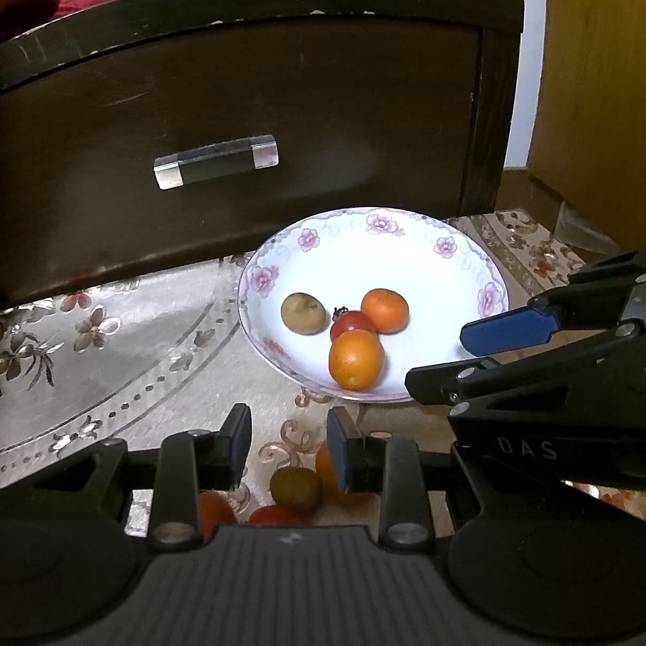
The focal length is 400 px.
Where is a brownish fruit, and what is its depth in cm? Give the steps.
Position in the image: (296, 488)
Edge pixels: (269, 482), (322, 494)
Span in the image = sqrt((322 - 269)**2 + (494 - 482)**2) = 54 px
True span ~ 2.6 cm
Depth = focal length * true span / span in the image = 400 * 2.6 / 54 = 19.3 cm
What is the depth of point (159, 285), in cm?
31.4
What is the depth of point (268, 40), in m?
0.221
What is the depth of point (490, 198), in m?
0.351
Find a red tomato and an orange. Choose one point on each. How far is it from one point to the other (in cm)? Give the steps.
Red tomato: pixel (347, 321), depth ~ 23.4 cm
Orange: pixel (386, 306), depth ~ 24.2 cm
Difference across the image ~ 2.7 cm
Depth difference = 24.2 - 23.4 = 0.8 cm
Straight-line distance = sqrt(difference across the image**2 + depth difference**2) = sqrt(2.7**2 + 0.8**2) = 2.8 cm
